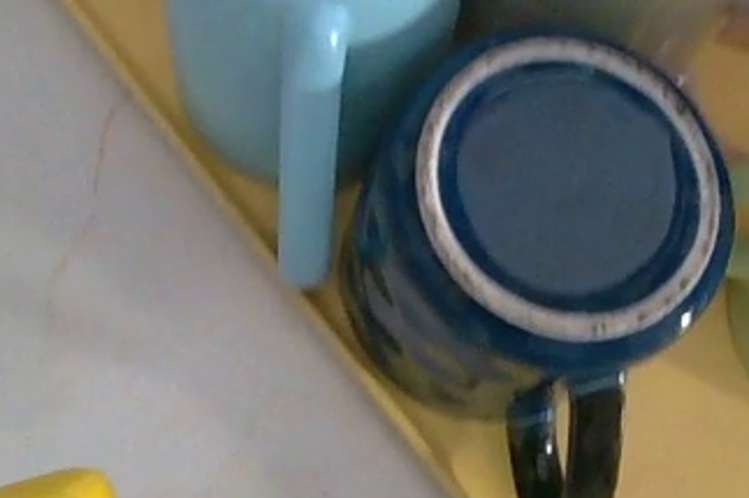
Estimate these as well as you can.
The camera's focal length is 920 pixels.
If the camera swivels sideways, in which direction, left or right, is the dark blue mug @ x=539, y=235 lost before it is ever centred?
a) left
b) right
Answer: a
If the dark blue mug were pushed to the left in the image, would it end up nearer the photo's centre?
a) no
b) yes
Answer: b
